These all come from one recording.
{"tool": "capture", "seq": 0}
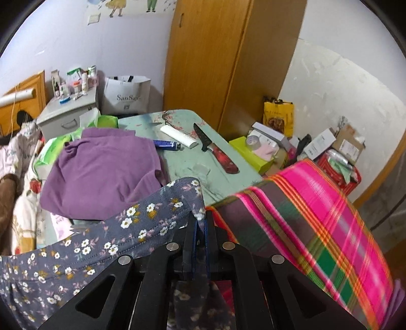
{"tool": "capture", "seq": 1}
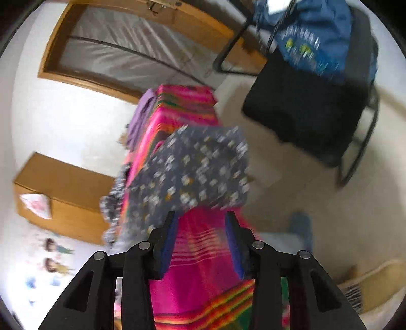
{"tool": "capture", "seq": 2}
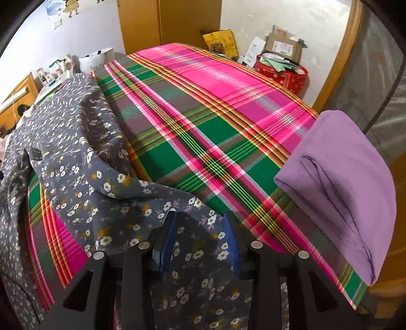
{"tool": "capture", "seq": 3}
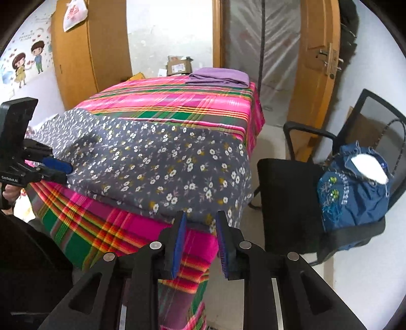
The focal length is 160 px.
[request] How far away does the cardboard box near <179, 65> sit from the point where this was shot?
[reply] Around 1182mm.
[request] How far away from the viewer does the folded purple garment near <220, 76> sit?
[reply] Around 475mm.
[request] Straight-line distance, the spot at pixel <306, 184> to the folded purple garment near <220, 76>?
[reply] Around 534mm.
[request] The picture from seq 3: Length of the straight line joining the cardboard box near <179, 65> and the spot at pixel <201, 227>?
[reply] Around 1507mm.
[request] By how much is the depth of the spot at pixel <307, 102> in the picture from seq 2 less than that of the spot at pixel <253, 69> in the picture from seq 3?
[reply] 565mm.
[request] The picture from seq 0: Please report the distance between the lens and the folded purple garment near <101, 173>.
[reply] Around 277mm.
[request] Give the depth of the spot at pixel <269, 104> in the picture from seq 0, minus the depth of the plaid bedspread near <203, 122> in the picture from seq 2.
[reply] 739mm.
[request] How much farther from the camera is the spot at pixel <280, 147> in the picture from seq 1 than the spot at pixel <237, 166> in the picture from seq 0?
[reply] 418mm.
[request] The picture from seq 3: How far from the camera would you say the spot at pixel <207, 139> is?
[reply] Around 199mm.
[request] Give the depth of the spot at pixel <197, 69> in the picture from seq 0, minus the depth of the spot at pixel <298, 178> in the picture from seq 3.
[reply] 200mm.
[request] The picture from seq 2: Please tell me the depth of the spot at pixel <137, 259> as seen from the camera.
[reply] Around 64mm.
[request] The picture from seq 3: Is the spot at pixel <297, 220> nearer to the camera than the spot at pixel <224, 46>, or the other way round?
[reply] The spot at pixel <297, 220>.
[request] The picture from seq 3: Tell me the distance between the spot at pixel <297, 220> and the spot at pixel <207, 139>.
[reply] Around 437mm.
